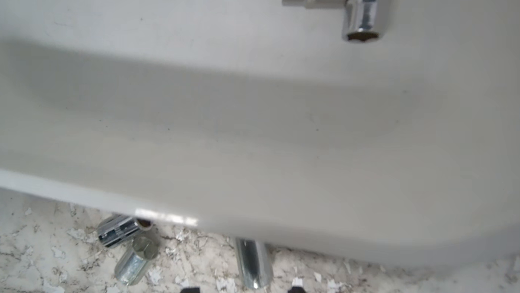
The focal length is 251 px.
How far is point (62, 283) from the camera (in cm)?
15.8
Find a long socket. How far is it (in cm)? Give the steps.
Pixel: (253, 263)
Endpoints: (238, 265), (269, 259)
Size in the image = √((269 − 238)² + (265 − 259)²) = 32 px
Physical size ≈ 1.7 cm
Depth = focal length × physical size ÷ size in the image = 251 × 1.7 ÷ 32 = 13.3 cm
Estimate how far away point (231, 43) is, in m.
0.117
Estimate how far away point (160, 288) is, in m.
0.146
